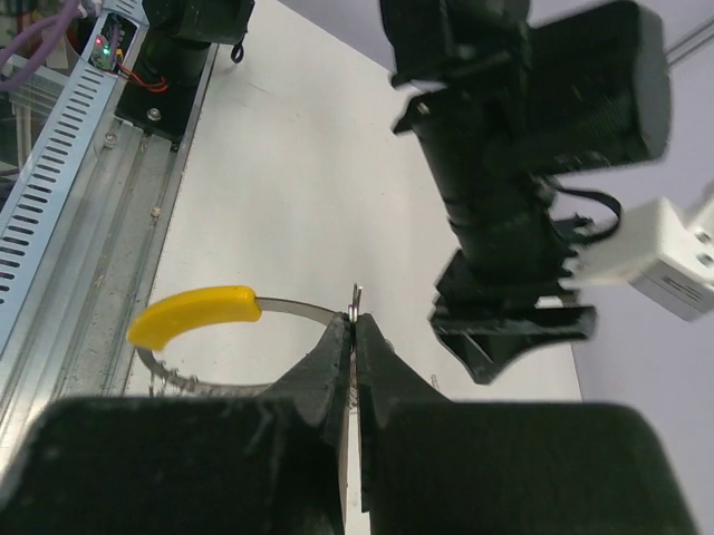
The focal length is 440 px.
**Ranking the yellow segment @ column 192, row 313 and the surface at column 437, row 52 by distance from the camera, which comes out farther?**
That's the surface at column 437, row 52.

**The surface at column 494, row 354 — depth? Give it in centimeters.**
The surface at column 494, row 354 sits about 30.1 centimetres away.

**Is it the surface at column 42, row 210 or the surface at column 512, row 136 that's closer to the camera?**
The surface at column 512, row 136 sits closer.

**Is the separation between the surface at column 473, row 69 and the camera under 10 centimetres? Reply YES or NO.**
NO

